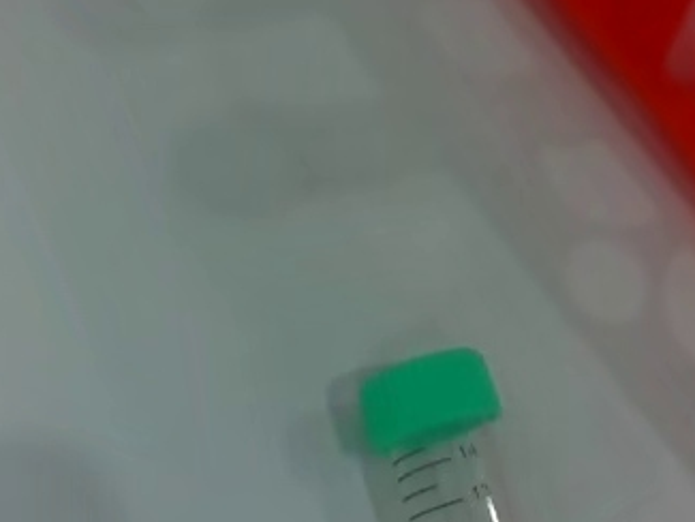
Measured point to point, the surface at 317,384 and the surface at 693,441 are 6.5 cm apart.
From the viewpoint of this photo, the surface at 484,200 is 22.2 cm away.
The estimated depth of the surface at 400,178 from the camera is 21.8 cm.
